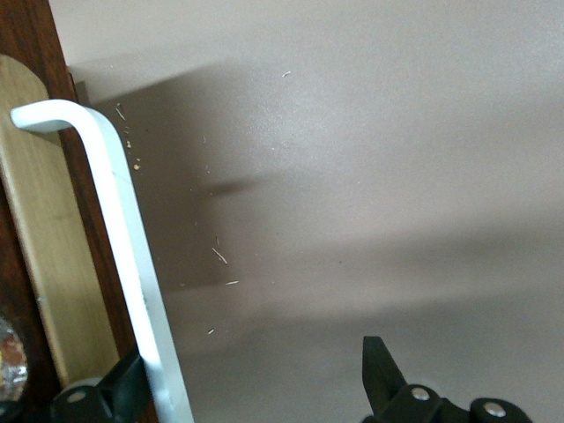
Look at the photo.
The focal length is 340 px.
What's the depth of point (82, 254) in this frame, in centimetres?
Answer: Point (82, 254) sits about 14.9 centimetres away.
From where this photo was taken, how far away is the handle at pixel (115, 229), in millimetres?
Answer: Around 126 millimetres.
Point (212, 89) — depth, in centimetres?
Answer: It's roughly 26.0 centimetres from the lens.
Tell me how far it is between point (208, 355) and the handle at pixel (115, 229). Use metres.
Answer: 0.197 metres
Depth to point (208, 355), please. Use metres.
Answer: About 0.287 metres.
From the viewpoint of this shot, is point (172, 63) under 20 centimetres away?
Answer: no
